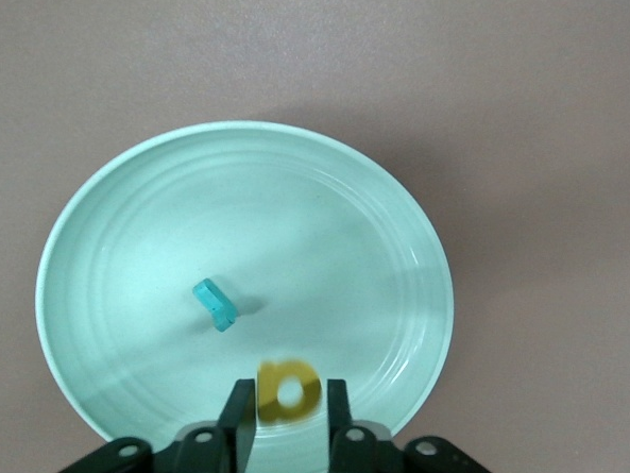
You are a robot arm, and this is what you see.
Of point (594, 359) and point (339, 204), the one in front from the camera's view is point (339, 204).
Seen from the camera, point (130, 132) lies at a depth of 192 mm.
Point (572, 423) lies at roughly 261 mm from the camera.
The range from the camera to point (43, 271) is 179 mm.
